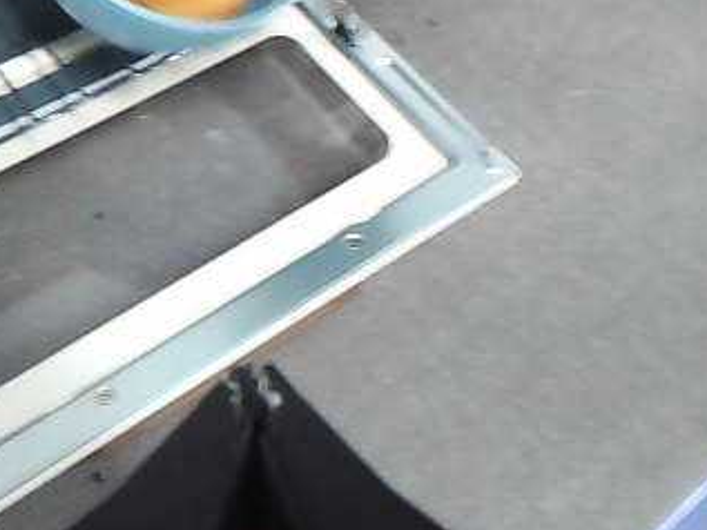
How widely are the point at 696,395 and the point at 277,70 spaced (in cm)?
24.9

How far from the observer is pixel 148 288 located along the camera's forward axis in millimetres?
443

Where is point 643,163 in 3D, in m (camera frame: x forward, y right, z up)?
(0.520, 0.143, 0.051)

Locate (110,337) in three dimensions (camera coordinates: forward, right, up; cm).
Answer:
(38.7, -9.4, -2.8)

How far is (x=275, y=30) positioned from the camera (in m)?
0.509

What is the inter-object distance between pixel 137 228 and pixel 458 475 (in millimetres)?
177

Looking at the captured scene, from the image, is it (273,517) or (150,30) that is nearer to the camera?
(273,517)

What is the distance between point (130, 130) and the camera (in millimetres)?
484

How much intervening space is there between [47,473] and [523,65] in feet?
1.067

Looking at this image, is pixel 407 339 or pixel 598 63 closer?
pixel 407 339

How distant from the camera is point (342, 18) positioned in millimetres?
504

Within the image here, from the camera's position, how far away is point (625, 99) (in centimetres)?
53.9

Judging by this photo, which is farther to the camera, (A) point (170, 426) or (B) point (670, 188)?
(B) point (670, 188)

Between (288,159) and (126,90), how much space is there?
0.085 m

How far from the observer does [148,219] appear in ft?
1.512

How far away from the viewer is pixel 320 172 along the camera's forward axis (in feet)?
1.600

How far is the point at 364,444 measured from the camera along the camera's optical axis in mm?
425
